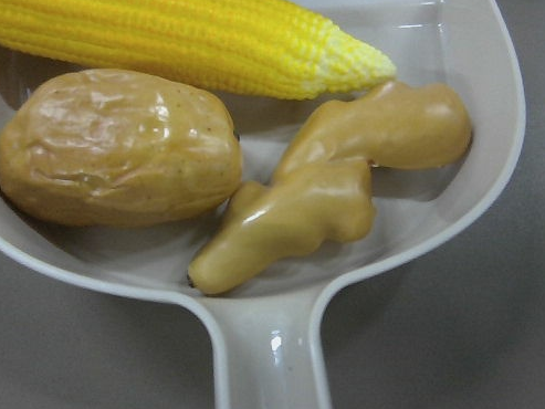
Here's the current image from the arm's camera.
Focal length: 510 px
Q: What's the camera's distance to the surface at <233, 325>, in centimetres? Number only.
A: 17
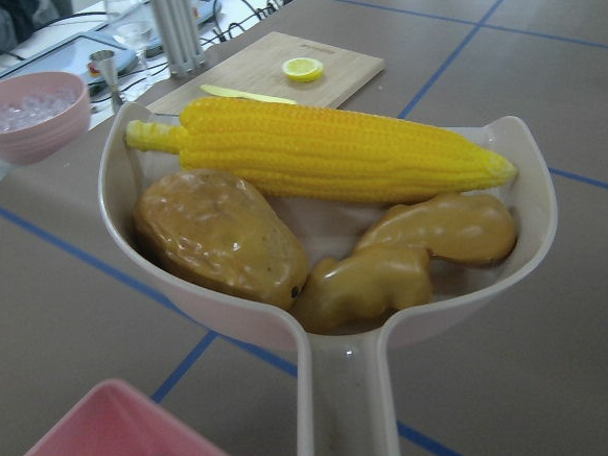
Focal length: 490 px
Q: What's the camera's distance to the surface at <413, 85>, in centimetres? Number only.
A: 77
